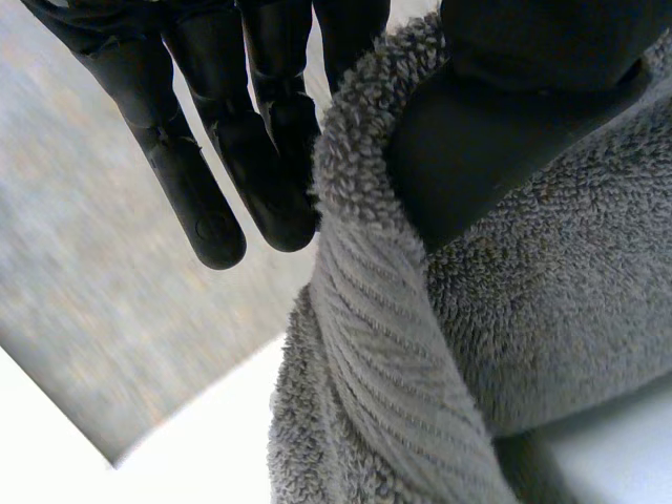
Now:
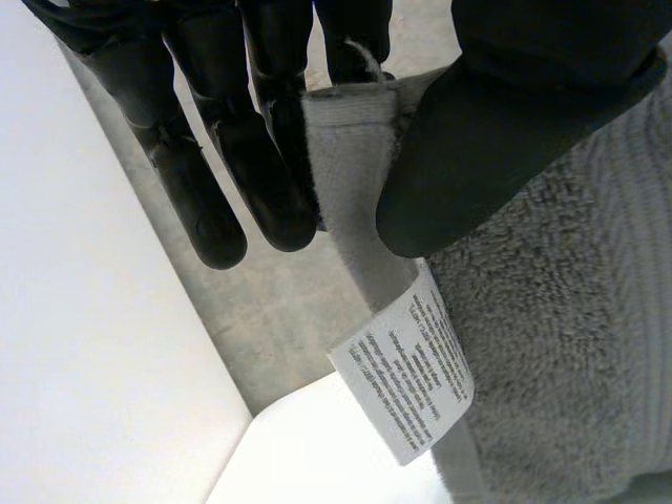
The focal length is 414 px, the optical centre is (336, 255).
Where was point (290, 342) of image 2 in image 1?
[142, 378]
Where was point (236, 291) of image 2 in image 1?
[70, 336]
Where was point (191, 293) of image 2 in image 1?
[14, 348]
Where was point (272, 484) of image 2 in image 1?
out of view
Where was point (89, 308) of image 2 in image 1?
out of view
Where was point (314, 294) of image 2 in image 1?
[160, 324]
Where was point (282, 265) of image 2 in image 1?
[119, 299]
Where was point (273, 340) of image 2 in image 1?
[123, 380]
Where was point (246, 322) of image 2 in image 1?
[88, 367]
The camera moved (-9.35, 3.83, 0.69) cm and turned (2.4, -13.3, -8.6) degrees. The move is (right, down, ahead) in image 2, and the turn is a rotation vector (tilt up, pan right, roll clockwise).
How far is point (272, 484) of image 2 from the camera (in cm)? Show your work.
Same point in image 1: out of view, so can't triangulate
Depth: about 40.9 cm
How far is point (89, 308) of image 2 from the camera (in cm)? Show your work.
Same point in image 1: out of view, so can't triangulate
Depth: about 42.5 cm
